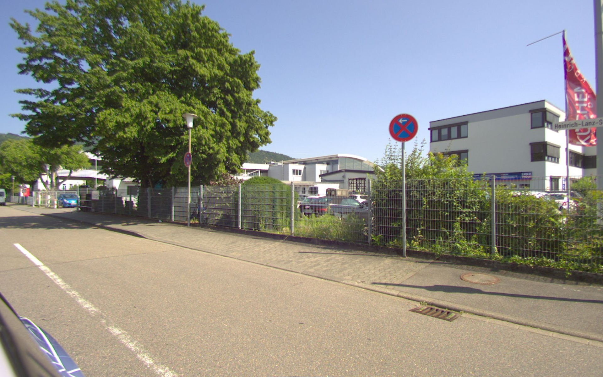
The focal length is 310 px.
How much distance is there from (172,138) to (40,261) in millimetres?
8793

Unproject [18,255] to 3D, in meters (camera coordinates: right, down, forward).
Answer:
(-6.73, 1.59, 7.58)

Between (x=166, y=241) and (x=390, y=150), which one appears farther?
(x=166, y=241)

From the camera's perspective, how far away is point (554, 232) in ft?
19.6

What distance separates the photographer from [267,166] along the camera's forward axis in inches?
3138

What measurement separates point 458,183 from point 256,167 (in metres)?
72.5

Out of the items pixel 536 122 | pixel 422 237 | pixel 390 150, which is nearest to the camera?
pixel 422 237

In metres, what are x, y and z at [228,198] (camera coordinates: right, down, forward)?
(-2.83, 0.42, 12.95)

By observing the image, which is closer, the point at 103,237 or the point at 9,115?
the point at 103,237

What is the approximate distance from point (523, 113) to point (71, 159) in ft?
191

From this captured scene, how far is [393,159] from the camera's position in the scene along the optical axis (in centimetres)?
751

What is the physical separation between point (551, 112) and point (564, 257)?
36945 mm

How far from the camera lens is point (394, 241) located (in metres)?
7.35

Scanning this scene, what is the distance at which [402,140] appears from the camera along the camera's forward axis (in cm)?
658

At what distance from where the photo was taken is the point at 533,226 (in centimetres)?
558

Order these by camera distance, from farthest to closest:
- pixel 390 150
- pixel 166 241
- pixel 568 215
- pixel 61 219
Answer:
pixel 61 219 > pixel 166 241 > pixel 390 150 > pixel 568 215

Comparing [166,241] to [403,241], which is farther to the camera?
[166,241]

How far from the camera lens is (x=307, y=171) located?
248ft

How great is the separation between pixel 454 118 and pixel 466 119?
1543mm

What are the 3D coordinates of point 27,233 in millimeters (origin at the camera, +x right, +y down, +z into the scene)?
(-10510, 1762, 12223)

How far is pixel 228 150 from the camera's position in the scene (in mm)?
16864

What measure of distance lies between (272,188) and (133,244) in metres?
4.65

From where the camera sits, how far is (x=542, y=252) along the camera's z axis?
5.81 meters
